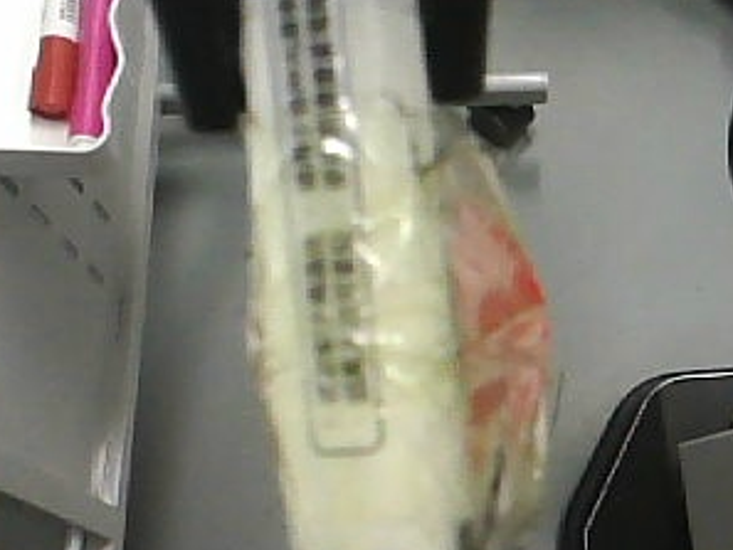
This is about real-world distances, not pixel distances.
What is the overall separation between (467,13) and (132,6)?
427mm

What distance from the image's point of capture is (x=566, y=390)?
3.673 ft

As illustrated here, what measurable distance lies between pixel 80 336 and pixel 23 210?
9.7 centimetres

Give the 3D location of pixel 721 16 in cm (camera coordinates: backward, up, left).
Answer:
(-124.7, 26.0, -35.8)

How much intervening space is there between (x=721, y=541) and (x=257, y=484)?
0.444m

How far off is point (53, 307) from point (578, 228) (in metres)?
0.663

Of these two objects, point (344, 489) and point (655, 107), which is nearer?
point (344, 489)

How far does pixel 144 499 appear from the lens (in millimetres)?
1116

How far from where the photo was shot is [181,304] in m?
1.183

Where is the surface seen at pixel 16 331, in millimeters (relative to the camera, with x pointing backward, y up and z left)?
(-576, -27, 166)

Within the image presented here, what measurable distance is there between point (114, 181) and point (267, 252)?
65.7cm

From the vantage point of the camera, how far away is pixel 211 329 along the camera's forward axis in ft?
3.840

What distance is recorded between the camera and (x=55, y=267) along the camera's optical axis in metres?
0.634

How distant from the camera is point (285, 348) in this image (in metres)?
0.097

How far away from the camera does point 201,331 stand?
1170mm

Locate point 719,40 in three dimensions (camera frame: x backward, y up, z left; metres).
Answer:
(-1.237, 0.234, -0.353)

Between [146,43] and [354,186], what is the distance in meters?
0.479

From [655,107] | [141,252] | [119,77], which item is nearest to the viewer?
[119,77]

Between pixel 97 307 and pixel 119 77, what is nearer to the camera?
pixel 119 77

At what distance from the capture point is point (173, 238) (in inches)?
47.61

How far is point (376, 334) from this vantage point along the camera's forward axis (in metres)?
0.095

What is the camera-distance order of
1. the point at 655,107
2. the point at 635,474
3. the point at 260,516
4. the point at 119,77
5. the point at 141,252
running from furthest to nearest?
the point at 655,107 → the point at 260,516 → the point at 635,474 → the point at 141,252 → the point at 119,77
